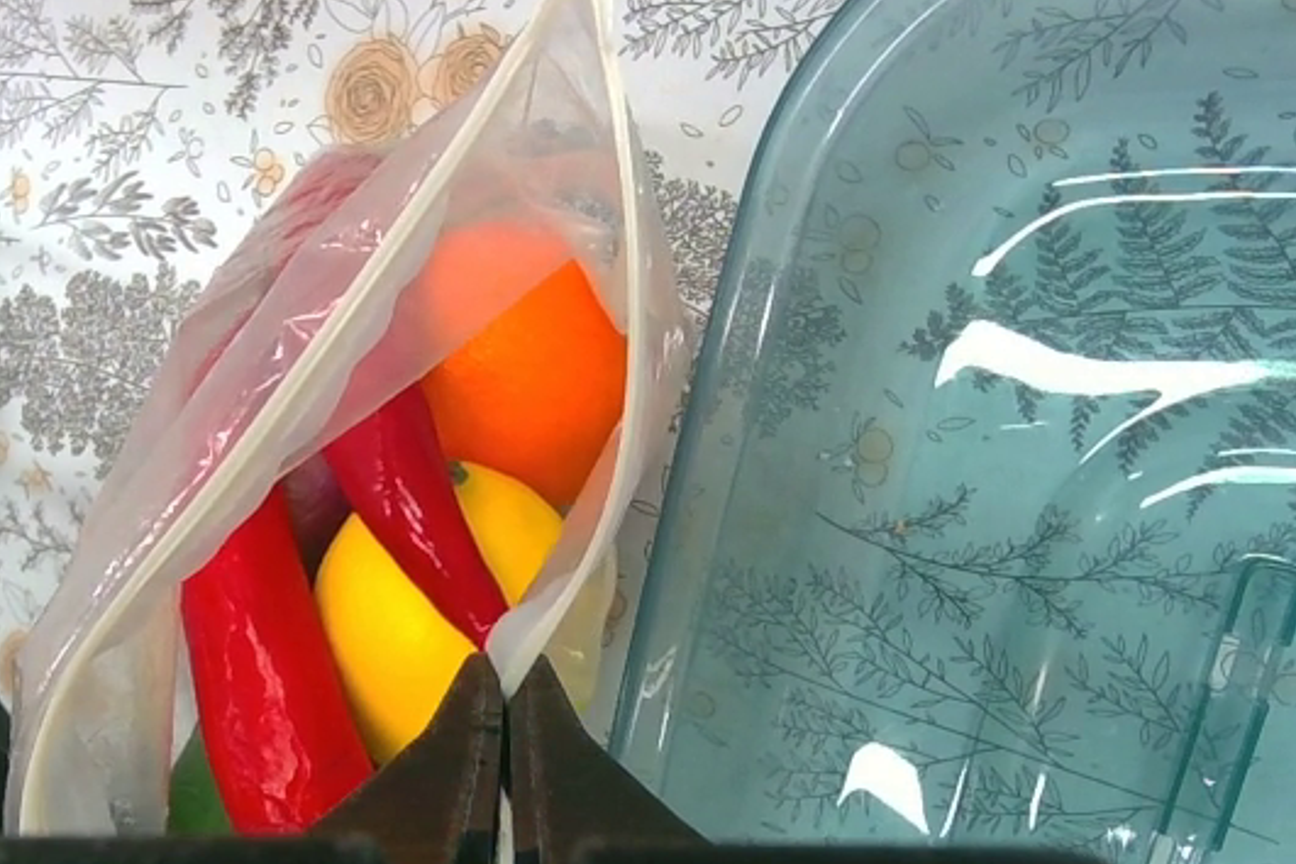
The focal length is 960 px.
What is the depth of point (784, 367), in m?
0.28
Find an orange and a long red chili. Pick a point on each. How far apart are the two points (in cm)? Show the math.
Orange: pixel (525, 396), depth ≈ 19.8 cm
Long red chili: pixel (286, 757), depth ≈ 18.1 cm
Difference across the image ≈ 8.4 cm
Depth difference = 19.8 − 18.1 = 1.7 cm
Distance = √(difference across the image² + depth difference²) = √(8.4² + 1.7²) = 8.6 cm
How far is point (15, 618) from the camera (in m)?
0.45
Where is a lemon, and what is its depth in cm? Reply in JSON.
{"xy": [401, 652], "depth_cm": 18.8}
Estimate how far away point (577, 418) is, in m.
0.20
